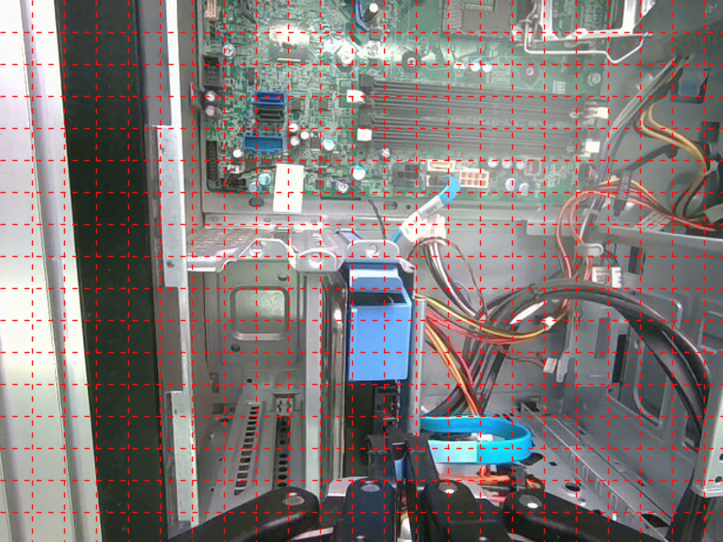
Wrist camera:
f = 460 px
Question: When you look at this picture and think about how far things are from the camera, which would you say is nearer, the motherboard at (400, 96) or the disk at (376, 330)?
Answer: the disk

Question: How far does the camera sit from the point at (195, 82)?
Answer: 257 mm

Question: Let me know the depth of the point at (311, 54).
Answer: 273 mm

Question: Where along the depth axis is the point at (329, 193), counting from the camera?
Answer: 288 mm

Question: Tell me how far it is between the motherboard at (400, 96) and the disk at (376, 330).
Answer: 176 mm

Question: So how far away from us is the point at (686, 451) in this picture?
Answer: 229 mm

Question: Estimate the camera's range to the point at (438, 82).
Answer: 285 mm

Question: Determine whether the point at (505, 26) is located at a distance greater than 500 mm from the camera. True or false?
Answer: false

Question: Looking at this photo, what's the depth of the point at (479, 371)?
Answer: 274 mm

